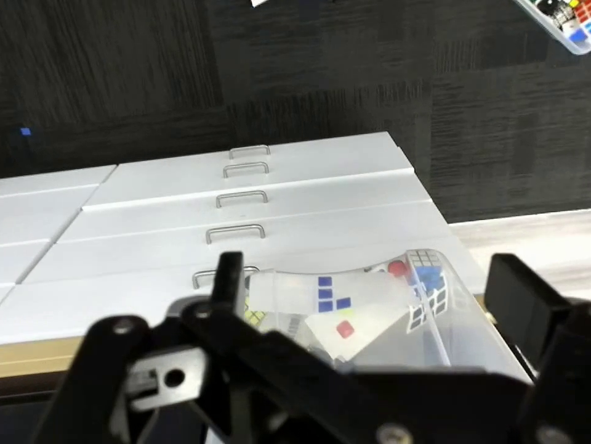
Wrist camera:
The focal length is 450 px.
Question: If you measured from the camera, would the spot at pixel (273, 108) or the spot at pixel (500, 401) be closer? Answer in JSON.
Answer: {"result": "spot at pixel (500, 401)"}

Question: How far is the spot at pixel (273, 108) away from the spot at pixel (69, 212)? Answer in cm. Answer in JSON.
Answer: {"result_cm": 64}

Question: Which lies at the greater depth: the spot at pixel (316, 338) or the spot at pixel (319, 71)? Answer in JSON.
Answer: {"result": "spot at pixel (319, 71)"}

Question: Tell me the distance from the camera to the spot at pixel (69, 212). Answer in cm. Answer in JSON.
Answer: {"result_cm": 104}

